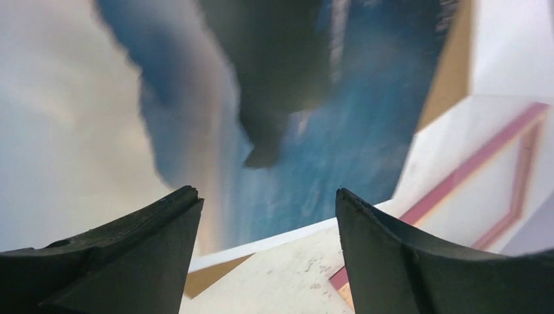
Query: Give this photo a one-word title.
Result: Blur
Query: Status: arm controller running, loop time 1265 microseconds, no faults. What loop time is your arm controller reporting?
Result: My arm controller is reporting a loop time of 1265 microseconds.
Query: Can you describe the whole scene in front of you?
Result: Two black gripper fingers reach in from the bottom edge of a blurry view. Beyond them is a large, flat surface with dark blue, dark grey and whitish areas, like a picture or a glossy sheet, with a pale border and some brown showing at its edges. To the right are pinkish-red strips against a whitish background.
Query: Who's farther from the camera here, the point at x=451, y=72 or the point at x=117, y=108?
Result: the point at x=451, y=72
